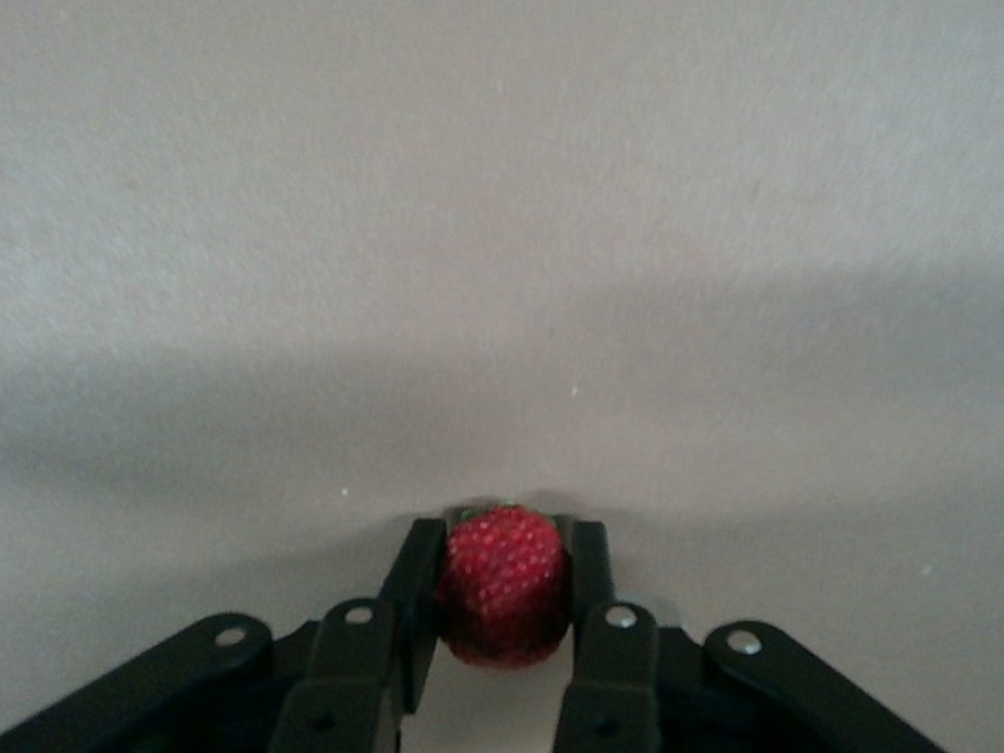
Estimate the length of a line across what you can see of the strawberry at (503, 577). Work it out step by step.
Real size ≈ 3.1 cm
Opposite edges: (503, 506), (503, 667)
Size in pixels = 667 − 506 = 161 px
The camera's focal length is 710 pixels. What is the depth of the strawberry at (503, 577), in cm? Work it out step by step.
Depth = focal length × real size ÷ size in pixels = 710 × 3.1 ÷ 161 = 13.7 cm
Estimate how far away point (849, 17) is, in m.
0.161
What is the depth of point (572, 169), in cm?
16.0
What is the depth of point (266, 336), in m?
0.160
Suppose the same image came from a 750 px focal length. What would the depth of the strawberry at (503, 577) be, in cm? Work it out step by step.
Depth = focal length × real size ÷ size in pixels = 750 × 3.1 ÷ 161 = 14.4 cm
